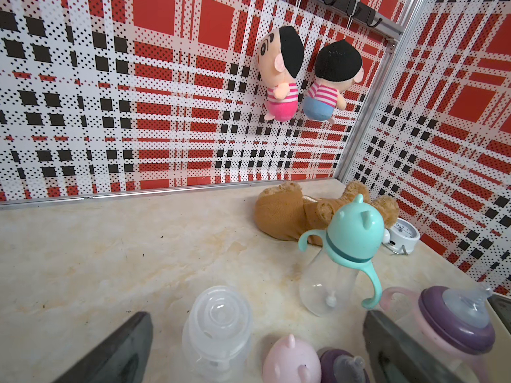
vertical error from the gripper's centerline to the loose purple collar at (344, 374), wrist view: 0.215 metres down
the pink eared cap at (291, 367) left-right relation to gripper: Right
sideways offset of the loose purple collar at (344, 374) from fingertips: 0.106 metres right
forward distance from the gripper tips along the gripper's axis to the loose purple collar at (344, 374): 0.087 metres
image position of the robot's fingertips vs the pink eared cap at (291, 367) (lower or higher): Higher
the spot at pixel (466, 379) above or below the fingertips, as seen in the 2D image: Below
